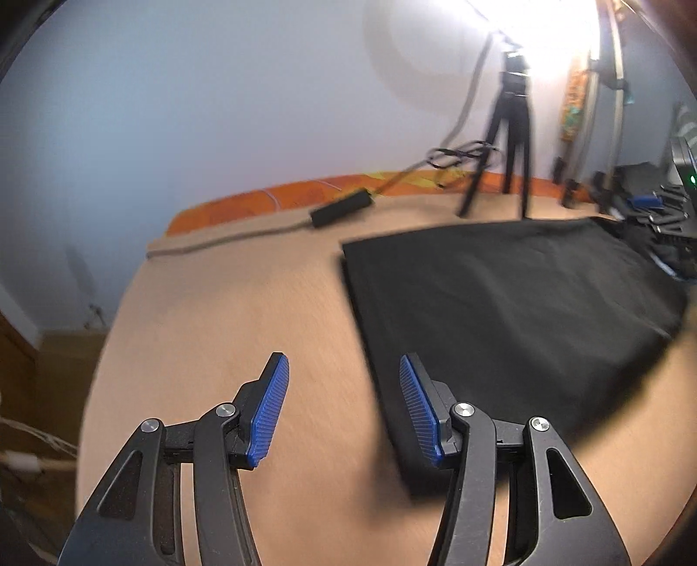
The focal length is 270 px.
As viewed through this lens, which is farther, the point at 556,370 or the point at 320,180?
the point at 320,180

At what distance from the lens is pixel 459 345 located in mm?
177

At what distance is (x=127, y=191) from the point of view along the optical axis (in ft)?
1.14

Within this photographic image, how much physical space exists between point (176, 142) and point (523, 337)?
0.50 metres

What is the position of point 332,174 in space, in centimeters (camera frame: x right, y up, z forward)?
(-1.9, 18.0, 38.8)

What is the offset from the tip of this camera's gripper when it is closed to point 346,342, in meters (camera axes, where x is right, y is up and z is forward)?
(0.002, -0.004, 0.062)

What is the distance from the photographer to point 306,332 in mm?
202

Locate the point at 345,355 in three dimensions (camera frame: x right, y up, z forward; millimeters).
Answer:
(0, -46, 186)

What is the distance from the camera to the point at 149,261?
0.30m

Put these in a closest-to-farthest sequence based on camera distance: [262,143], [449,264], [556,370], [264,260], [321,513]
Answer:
[321,513] → [556,370] → [449,264] → [264,260] → [262,143]

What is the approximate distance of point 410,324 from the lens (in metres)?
0.19

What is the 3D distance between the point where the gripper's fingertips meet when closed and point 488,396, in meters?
0.10

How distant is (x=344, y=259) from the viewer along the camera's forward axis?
24.5 centimetres

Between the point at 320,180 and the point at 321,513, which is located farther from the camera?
the point at 320,180

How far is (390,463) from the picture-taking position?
134 millimetres

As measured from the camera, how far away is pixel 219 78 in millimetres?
251

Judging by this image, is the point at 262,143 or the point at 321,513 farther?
the point at 262,143

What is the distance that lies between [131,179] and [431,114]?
516 mm

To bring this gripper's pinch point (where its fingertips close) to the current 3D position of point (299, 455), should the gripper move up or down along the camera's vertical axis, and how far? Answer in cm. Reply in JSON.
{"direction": "down", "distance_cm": 6.7}

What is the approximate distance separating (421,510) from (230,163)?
0.46 metres

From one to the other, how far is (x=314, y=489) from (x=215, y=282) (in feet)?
0.69

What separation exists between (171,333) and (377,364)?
188mm

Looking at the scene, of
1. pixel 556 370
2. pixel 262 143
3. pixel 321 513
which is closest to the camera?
pixel 321 513

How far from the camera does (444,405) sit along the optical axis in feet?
0.26

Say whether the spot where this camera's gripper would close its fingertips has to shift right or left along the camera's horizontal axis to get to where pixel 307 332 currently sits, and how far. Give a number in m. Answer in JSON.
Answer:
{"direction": "left", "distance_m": 0.028}

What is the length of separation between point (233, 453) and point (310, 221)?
0.895 ft

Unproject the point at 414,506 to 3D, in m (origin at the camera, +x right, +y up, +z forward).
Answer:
(0.041, -0.125, 0.113)
